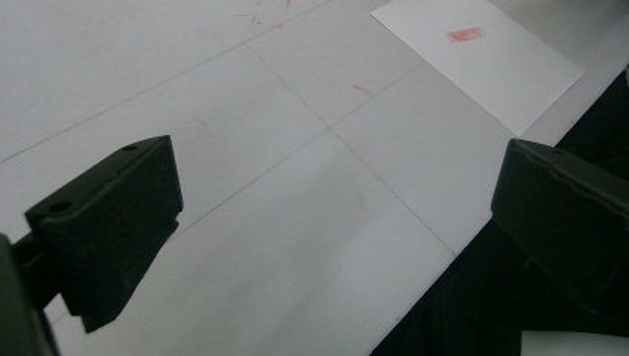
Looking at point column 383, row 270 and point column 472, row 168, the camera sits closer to point column 383, row 270.
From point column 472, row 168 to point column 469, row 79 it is 0.078 m.
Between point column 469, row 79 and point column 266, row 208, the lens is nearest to point column 266, row 208.
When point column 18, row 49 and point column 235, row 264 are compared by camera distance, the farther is point column 18, row 49.
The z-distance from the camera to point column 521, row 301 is 0.206 m.
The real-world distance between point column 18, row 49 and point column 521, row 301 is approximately 0.360 m.
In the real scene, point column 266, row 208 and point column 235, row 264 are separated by 0.034 m, point to point.
